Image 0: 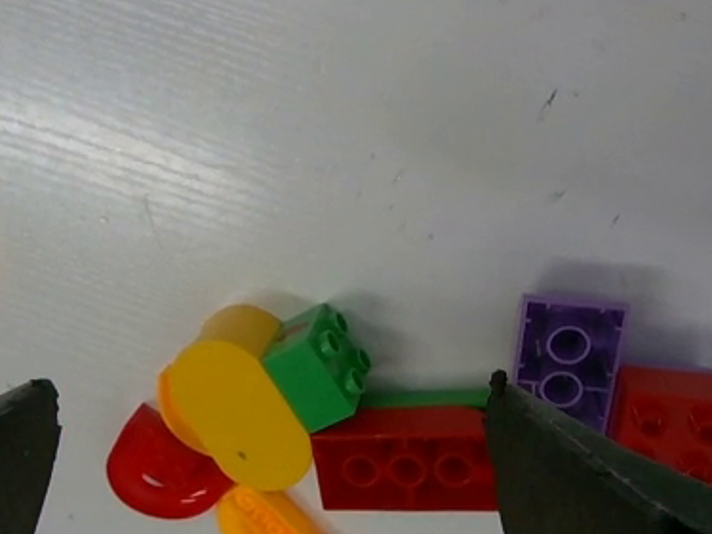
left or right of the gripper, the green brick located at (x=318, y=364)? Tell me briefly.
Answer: For the green brick located at (x=318, y=364), it's right.
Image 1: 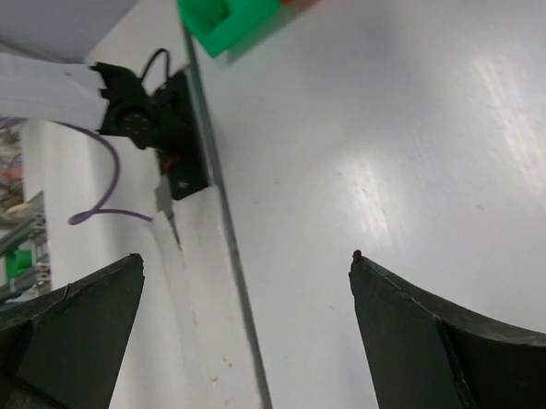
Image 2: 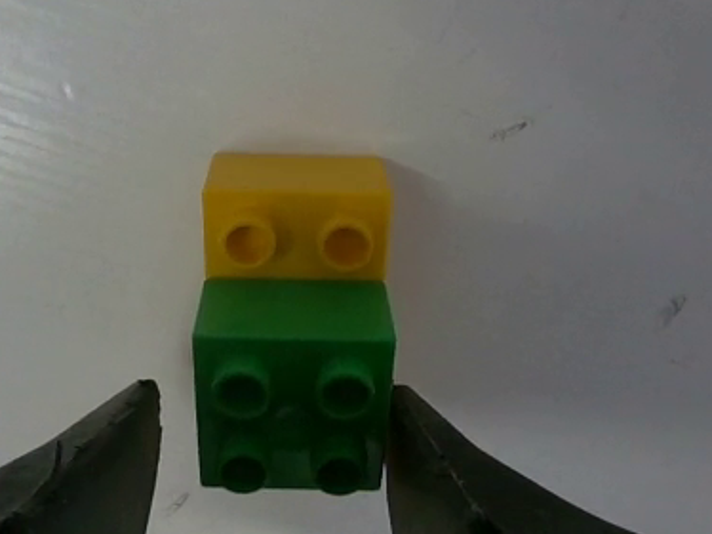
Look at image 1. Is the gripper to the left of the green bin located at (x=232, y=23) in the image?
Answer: no
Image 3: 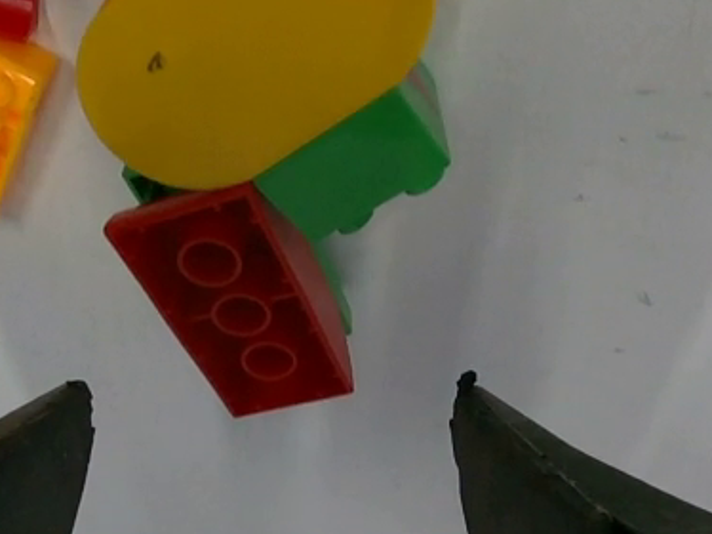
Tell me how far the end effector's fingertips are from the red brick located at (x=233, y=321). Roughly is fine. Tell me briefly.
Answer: About 2 cm.
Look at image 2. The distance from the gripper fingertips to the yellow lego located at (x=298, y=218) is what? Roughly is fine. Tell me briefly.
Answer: It measures 4 cm.
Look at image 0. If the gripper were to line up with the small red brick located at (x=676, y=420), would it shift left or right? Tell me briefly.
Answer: Right, that's it.
